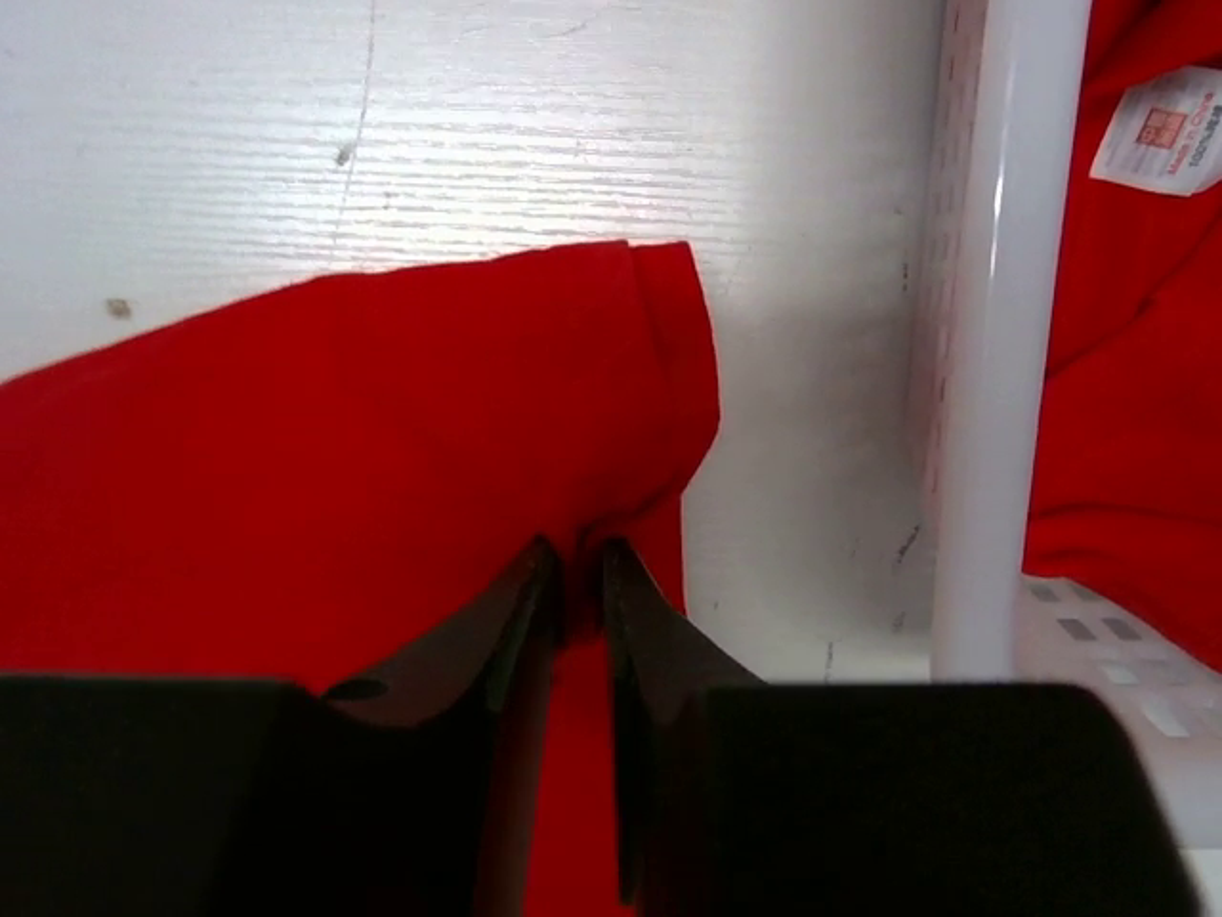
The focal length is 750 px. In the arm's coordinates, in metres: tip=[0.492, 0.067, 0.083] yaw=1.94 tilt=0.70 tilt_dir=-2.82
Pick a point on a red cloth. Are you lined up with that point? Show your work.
Red cloth: pixel (270, 486)
Spot straight below the gripper: (579, 505)
Offset right in the picture ≈ -0.082 m
Offset up in the picture ≈ 0.002 m
Picture right, in the arm's axes = (cos(yaw), sin(yaw)) = (cos(1.94), sin(1.94)) = (-0.361, 0.933)
Picture up, in the arm's axes = (-sin(yaw), cos(yaw)) = (-0.933, -0.361)
Move = offset right × picture right + offset up × picture up = -0.082 × (-0.361, 0.933) + 0.002 × (-0.933, -0.361) = (0.028, -0.077) m
Goal = tip + move = (0.492, 0.067) + (0.028, -0.077) = (0.520, -0.010) m
Length of the move = √(0.028² + (-0.077)²) = 0.082 m
Lined up (within 0.02 m)? 0.082 ≥ 0.02, so no
